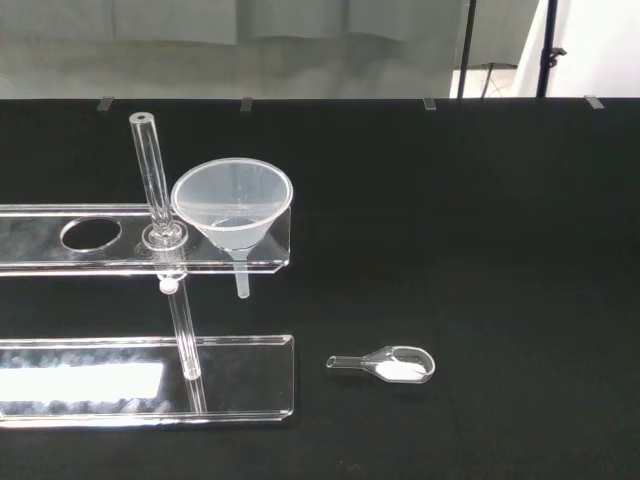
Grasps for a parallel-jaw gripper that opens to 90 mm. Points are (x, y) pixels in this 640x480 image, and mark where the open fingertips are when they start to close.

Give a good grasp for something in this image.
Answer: [[381, 342], [386, 390]]

